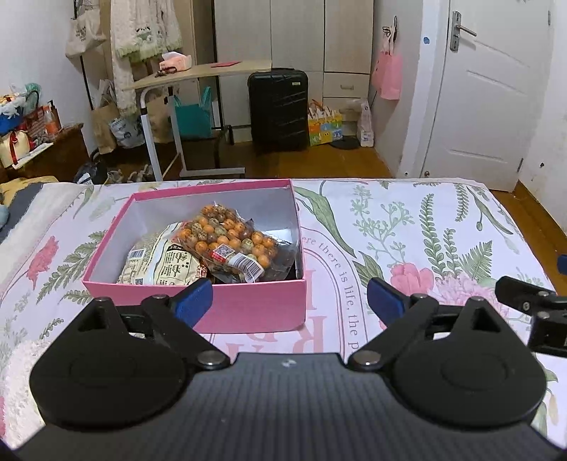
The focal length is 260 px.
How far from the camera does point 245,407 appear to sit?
44 mm

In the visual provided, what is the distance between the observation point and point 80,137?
40.04 inches

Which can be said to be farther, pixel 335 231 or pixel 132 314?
pixel 335 231

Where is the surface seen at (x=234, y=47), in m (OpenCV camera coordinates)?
(-0.335, -1.093, 1.406)

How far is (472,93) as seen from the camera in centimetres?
104.4

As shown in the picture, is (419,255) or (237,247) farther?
(419,255)

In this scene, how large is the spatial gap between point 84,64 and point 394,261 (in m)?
2.090

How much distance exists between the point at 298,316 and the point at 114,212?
50.5 centimetres

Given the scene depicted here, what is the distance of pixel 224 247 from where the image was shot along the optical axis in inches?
13.14

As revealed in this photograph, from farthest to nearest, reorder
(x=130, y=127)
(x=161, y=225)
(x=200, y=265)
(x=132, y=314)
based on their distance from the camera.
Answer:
(x=130, y=127), (x=161, y=225), (x=200, y=265), (x=132, y=314)

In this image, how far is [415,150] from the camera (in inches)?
51.56

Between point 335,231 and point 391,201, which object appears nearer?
point 335,231

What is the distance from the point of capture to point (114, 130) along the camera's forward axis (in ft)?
4.497

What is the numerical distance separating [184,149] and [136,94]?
19.43 inches

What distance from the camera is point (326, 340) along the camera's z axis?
315 mm

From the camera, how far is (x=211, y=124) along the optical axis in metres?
1.588

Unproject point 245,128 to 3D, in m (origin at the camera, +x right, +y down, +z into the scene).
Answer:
(-0.289, -0.636, 1.770)

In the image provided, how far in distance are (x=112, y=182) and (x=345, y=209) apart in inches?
57.70

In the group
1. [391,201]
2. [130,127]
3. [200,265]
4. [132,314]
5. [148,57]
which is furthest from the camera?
[130,127]

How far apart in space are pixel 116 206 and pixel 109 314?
23.83 inches

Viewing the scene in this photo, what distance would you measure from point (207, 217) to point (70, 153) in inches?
45.43

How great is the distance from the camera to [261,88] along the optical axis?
141.7cm

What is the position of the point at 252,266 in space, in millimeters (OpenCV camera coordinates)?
(-42, 57, 315)
